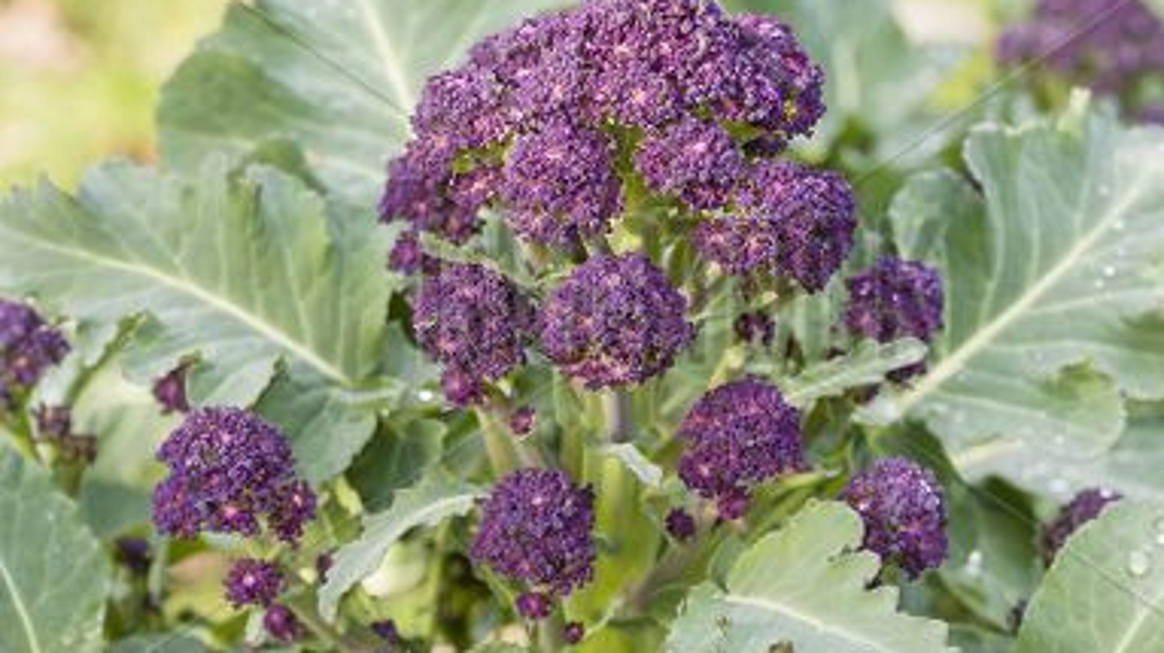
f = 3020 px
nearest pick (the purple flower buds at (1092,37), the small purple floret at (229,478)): the small purple floret
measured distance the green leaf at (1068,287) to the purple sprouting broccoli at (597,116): 20.5 cm
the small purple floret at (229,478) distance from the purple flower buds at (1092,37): 44.9 cm
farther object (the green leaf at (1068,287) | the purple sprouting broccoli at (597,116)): the green leaf
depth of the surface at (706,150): 72.6 cm
